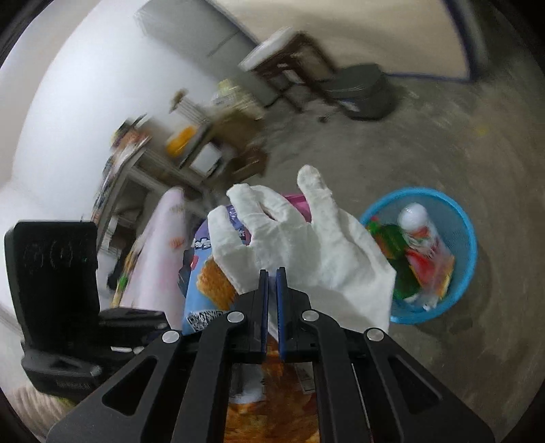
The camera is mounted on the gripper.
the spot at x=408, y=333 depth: 375 millimetres.
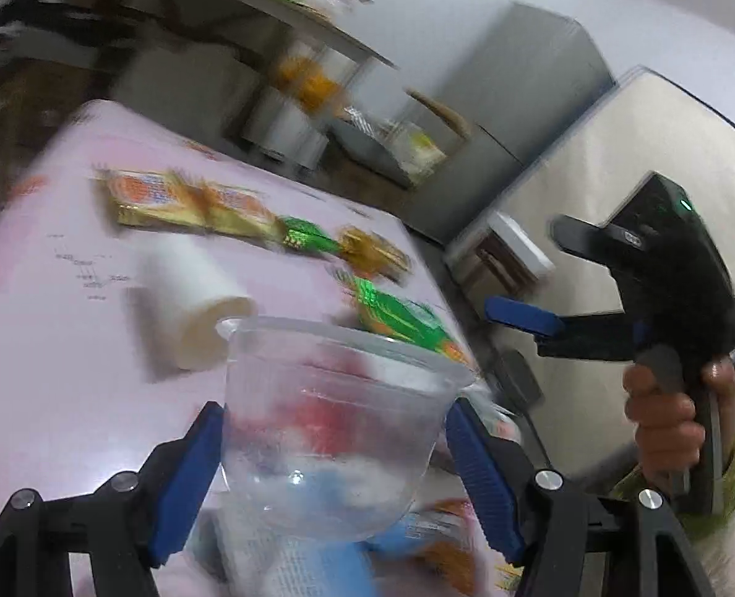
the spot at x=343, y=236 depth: 514 millimetres.
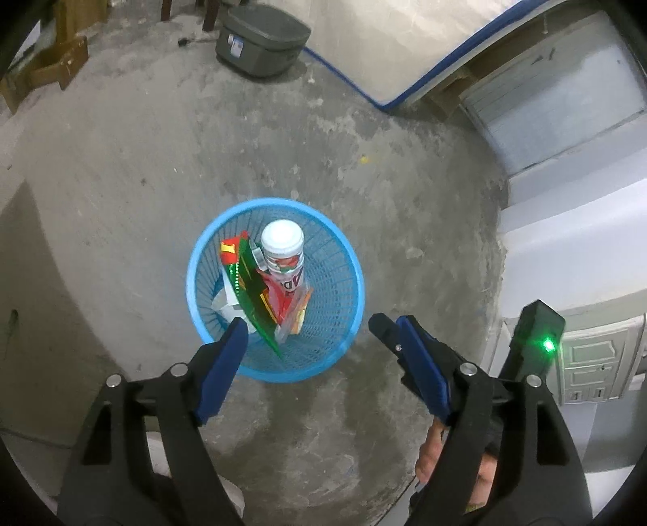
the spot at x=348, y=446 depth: 516 millimetres.
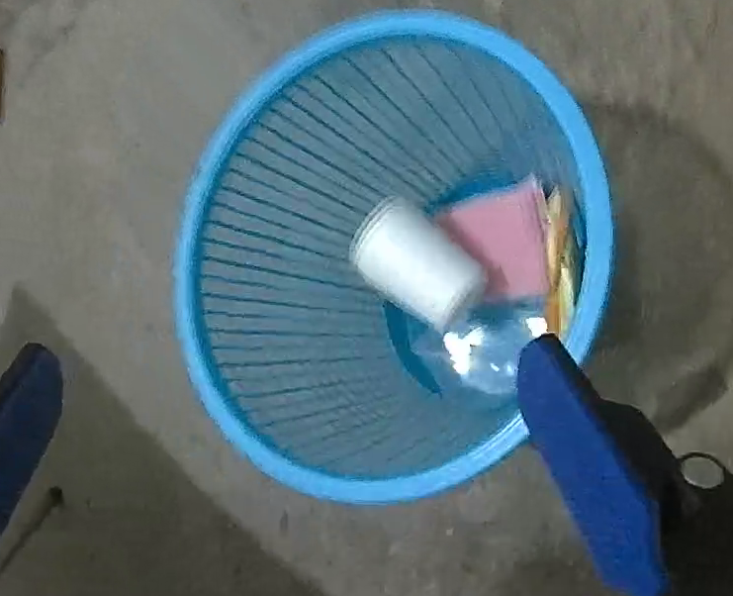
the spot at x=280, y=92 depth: 320 millimetres.
